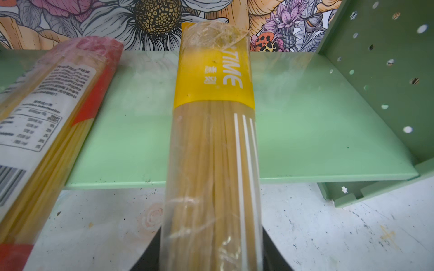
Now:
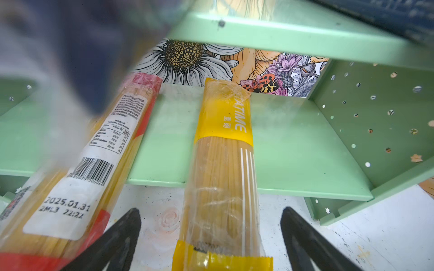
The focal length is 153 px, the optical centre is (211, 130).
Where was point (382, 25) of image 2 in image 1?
out of view
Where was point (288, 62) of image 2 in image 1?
[290, 14]
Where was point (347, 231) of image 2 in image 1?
[367, 209]
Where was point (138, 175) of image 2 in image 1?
[83, 177]
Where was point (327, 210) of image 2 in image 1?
[344, 189]
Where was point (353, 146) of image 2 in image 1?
[384, 107]
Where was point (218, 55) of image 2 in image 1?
[202, 12]
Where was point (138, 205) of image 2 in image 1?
[117, 204]
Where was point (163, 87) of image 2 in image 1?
[126, 55]
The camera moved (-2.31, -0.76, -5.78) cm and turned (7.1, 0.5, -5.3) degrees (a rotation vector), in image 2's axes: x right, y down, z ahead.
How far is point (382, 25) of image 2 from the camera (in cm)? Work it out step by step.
In image 1: out of view, so can't triangulate
Estimated depth ≈ 8.3 cm
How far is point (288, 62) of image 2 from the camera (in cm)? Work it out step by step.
In image 1: (290, 14)
Lens distortion: small, but non-square pixels can throw off triangulation
Estimated depth ≈ 49.3 cm
